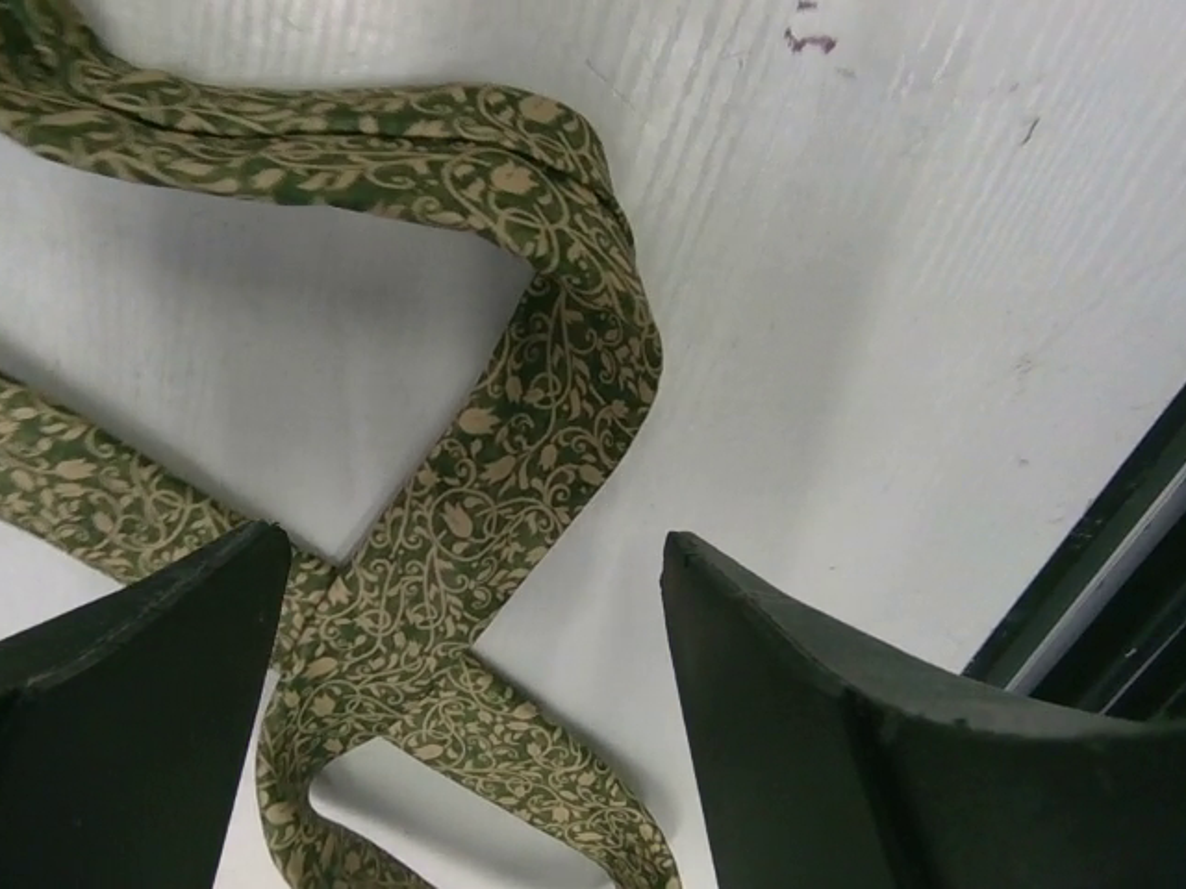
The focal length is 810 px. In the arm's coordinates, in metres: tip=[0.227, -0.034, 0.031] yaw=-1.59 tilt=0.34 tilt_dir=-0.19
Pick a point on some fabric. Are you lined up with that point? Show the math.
Fabric: at (460, 156)
Spot straight below the gripper: (468, 485)
Offset right in the image ≈ 0.000 m
Offset up in the image ≈ 0.067 m
Image right, in the arm's axes = (cos(yaw), sin(yaw)) = (cos(-1.59), sin(-1.59)) = (-0.019, -1.000)
Image up, in the arm's axes = (-sin(yaw), cos(yaw)) = (1.000, -0.019)
Move = offset right × image right + offset up × image up = 0.000 × (-0.019, -1.000) + 0.067 × (1.000, -0.019) = (0.067, -0.001) m
Target = tip + move = (0.227, -0.034) + (0.067, -0.001) = (0.294, -0.035) m
Distance to move = √(0.067² + (-0.001)²) = 0.067 m
Lined up (within 0.02 m)? 0.067 ≥ 0.02, so no
